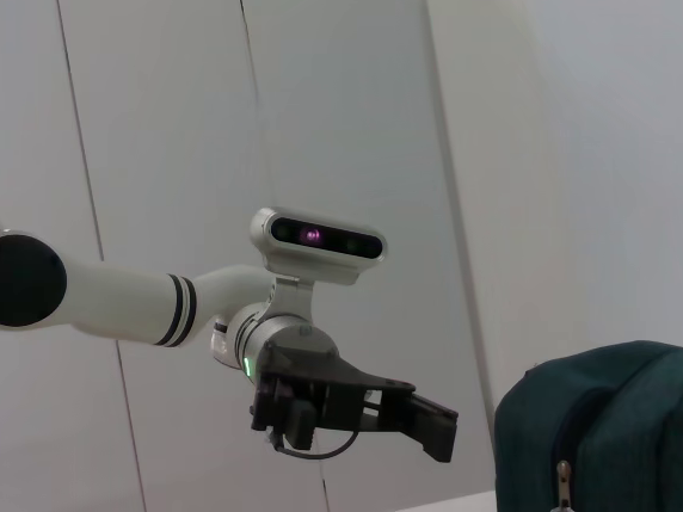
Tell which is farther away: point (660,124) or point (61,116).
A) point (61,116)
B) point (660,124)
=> A
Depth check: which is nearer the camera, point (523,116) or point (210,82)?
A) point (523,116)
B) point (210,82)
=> A
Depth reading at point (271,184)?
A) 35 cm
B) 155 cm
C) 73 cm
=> B
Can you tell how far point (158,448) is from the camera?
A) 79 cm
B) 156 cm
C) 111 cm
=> B
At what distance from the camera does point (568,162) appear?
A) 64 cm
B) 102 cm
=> B
